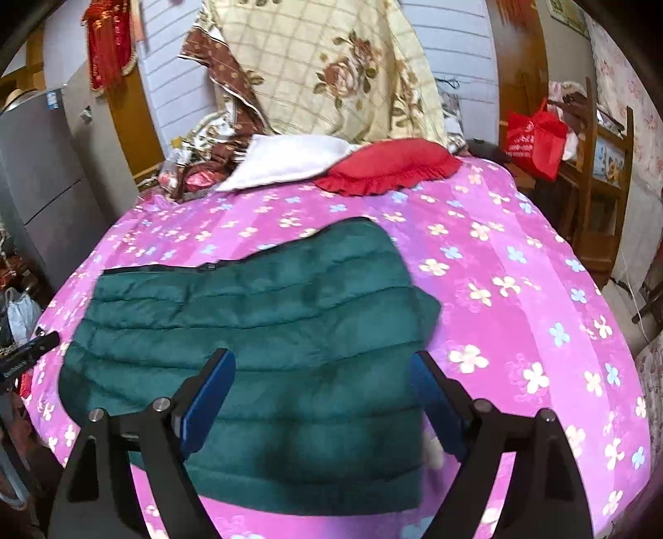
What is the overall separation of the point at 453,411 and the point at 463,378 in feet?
0.644

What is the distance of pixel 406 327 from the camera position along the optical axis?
0.593 feet

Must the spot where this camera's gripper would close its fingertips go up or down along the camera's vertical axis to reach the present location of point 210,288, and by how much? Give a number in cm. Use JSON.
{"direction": "up", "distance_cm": 3.1}

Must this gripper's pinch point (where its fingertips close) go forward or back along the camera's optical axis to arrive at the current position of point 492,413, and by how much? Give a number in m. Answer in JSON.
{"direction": "back", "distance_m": 0.067}

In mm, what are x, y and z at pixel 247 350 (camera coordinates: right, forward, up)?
(-59, 198, -55)

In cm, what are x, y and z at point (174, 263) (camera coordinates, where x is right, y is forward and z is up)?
(-32.5, 50.2, 4.6)

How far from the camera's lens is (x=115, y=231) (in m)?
0.720

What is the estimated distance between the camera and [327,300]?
0.213 m

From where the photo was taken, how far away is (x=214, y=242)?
0.531 meters

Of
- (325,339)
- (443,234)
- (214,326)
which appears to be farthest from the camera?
(443,234)

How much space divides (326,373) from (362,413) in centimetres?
4.1

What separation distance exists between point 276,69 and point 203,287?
3.221 ft

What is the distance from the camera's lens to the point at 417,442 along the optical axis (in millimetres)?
136

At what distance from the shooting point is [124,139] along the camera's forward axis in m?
1.013

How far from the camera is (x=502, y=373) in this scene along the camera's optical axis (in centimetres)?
21.4

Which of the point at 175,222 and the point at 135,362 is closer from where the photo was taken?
the point at 135,362

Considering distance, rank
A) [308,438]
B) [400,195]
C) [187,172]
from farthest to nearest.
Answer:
[187,172], [400,195], [308,438]

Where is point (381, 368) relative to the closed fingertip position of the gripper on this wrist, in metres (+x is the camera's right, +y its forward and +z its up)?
(0.042, 0.036, -0.022)

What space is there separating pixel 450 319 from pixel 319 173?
0.538m

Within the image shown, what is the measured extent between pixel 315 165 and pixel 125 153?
1.358 metres

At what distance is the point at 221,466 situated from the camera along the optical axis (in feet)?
0.469

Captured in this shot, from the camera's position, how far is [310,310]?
216mm

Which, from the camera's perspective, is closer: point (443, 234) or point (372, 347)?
point (372, 347)

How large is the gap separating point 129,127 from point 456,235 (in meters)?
1.704

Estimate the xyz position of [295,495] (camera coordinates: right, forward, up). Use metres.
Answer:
(-0.017, 0.129, -0.145)

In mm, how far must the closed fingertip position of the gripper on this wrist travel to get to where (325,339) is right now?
68

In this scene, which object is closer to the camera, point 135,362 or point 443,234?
point 135,362
